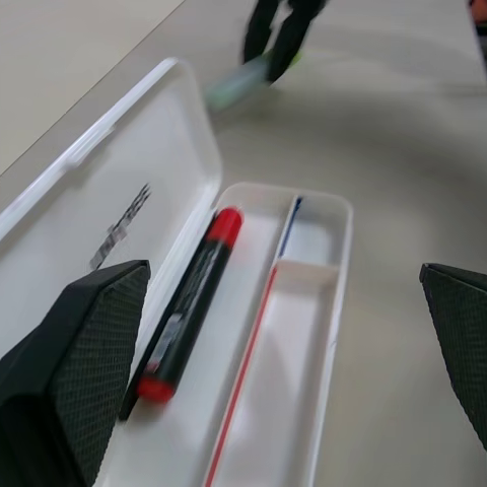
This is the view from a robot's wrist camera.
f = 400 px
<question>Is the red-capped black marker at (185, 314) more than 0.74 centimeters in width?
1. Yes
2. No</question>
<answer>1. Yes</answer>
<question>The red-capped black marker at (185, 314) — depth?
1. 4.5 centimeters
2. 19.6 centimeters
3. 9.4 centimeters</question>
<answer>2. 19.6 centimeters</answer>
